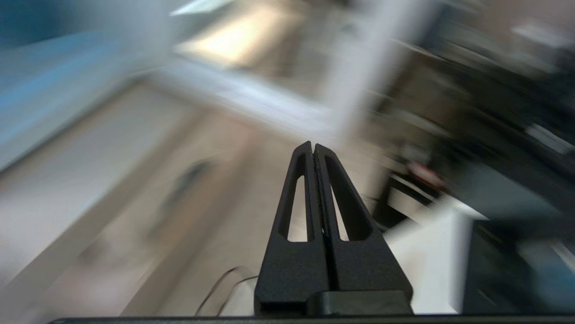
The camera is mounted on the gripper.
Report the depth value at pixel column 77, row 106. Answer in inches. Around 18.2in.
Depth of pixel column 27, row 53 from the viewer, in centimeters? The depth is 47.7cm.
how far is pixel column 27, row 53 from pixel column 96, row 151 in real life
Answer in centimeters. I get 20.2cm.
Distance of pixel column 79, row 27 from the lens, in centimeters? 51.0cm, roughly.
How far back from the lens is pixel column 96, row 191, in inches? I'd estimate 16.9in.
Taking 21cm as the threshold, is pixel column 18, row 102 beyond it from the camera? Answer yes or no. Yes
